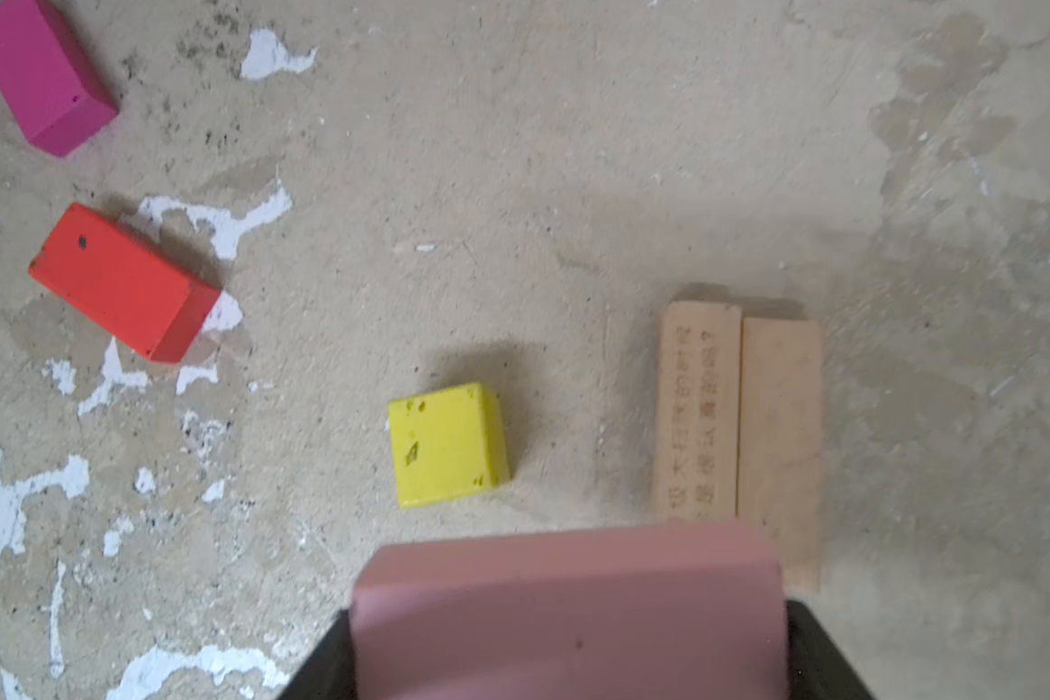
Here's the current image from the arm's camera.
Operator: Suppose the picture is reflected across a vertical line. Would the pink block located at (572, 657) then sit to the left or right of the orange block located at (97, 263)? Return JSON.
Robot: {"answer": "left"}
Operator: If the yellow-green cube located at (446, 428) is ranked as less distant from the camera than the pink block located at (572, 657), is that ranking correct or wrong? Return JSON.
Robot: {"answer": "wrong"}
Operator: Splitting the image with a vertical line between the orange block located at (97, 263) and the yellow-green cube located at (446, 428), is the orange block located at (97, 263) in the right or left part? Return JSON.
Robot: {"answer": "left"}
Operator: If the image is covered over from the bottom upward, is the yellow-green cube located at (446, 428) hidden before the pink block located at (572, 657)? Return JSON.
Robot: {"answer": "no"}
